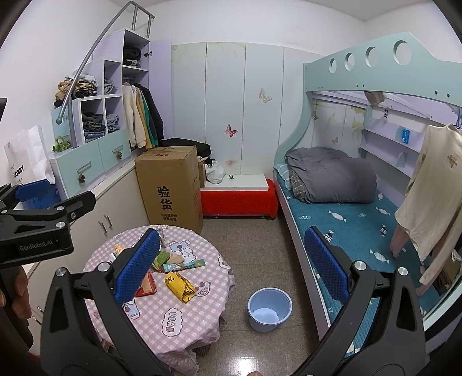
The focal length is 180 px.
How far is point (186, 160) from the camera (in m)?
1.249
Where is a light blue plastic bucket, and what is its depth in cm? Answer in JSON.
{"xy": [268, 306], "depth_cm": 92.0}
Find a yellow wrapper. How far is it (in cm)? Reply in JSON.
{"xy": [182, 287], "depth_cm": 41.1}
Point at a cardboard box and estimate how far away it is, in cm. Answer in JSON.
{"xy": [202, 178], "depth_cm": 172.5}
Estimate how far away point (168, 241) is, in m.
0.655
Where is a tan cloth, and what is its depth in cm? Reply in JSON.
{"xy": [140, 105], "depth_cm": 130.1}
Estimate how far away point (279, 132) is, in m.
1.825
